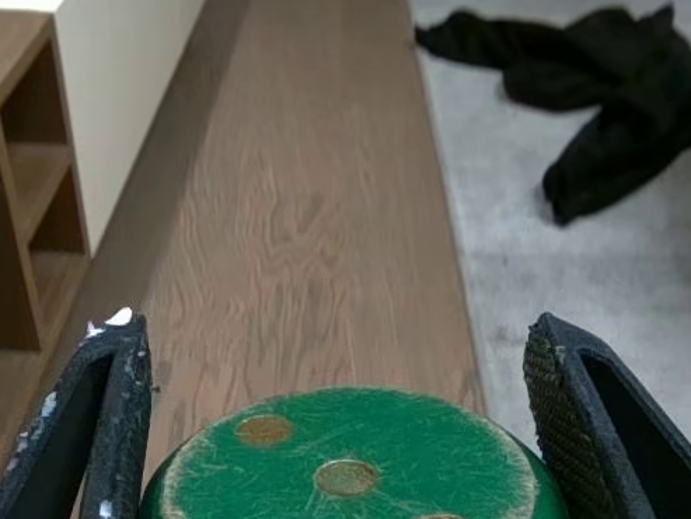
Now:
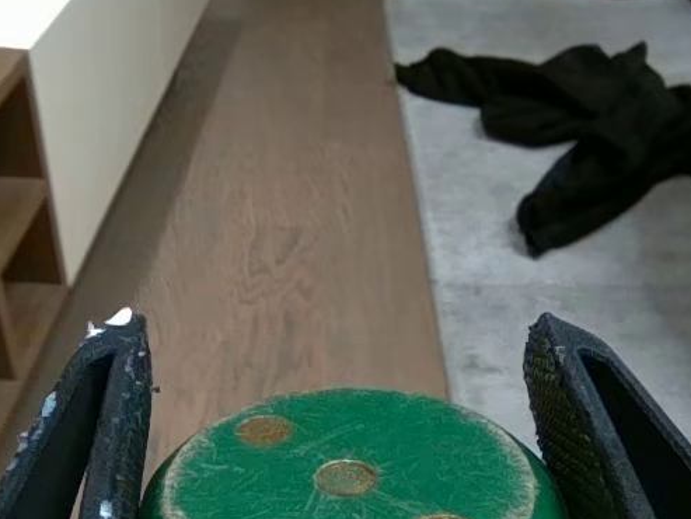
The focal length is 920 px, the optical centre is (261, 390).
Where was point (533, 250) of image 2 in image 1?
[560, 219]
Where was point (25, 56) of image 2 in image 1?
[50, 19]
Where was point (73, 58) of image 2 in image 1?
[95, 23]
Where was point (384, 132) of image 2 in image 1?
[405, 97]
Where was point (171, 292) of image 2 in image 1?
[192, 261]
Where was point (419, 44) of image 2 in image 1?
[439, 5]
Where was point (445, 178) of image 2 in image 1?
[468, 144]
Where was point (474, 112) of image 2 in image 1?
[496, 76]
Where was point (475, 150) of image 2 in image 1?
[498, 115]
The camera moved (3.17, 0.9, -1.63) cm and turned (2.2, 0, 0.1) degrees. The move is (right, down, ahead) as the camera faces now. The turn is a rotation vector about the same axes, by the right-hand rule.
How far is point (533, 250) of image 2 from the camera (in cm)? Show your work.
Same point in image 1: (560, 219)
Lens distortion: small
Without the rotation = (560, 219) rotated by (-2.2, 0, -0.1) degrees = (558, 255)
Shift in x = 558 - 533 = 25 px
Pixels from centre = 558 - 261 = 297 px
Depth = (focal length * move right - pixels from centre * move ahead) / shift = (920 * 3.17 - 297 * (-1.63)) / 25 = (2916.4 - (-484.11)) / 25 = 3400.51 / 25 = 136.0 cm
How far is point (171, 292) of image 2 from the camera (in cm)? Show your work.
Same point in image 1: (192, 261)
Lens distortion: small
Without the rotation = (192, 261) rotated by (-2.2, 0, -0.1) degrees = (192, 297)
Shift in x = 192 - 171 = 21 px
Pixels from centre = 192 - 261 = -69 px
Depth = (focal length * move right - pixels from centre * move ahead) / shift = (920 * 3.17 - (-69) * (-1.63)) / 21 = (2916.4 - 112.47) / 21 = 2803.93 / 21 = 133.5 cm
